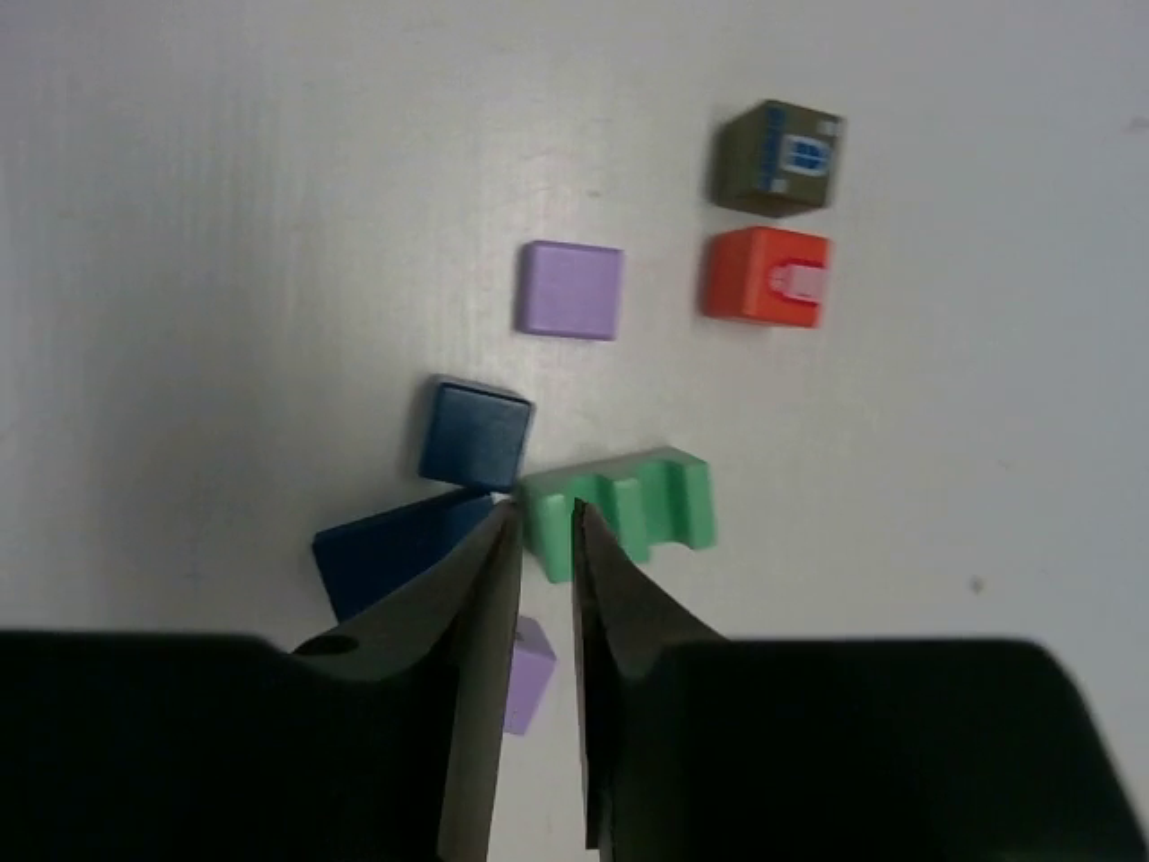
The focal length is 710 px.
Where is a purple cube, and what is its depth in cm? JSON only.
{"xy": [532, 659], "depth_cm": 22.8}
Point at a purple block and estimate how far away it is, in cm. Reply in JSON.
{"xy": [571, 282], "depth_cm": 22.6}
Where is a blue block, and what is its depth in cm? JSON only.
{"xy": [476, 431], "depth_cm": 21.1}
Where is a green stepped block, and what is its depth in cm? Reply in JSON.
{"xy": [652, 494], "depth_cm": 24.0}
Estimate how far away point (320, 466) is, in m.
0.229
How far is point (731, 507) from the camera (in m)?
0.271
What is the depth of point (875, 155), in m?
0.262
